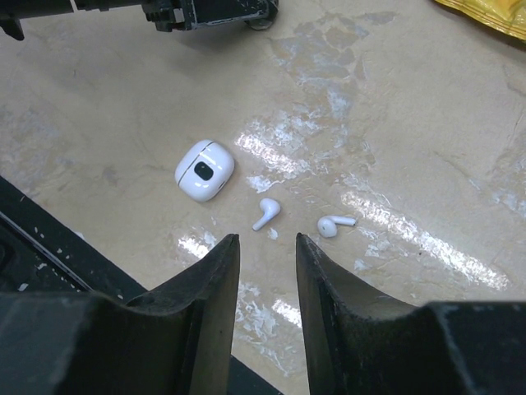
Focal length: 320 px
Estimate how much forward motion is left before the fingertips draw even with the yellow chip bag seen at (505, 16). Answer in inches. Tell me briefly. About 7.4 in along the axis.
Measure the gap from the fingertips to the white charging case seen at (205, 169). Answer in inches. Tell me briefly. About 6.0 in straight-line.
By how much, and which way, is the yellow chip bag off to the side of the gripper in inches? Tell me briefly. Close to 7.2 in to the right.
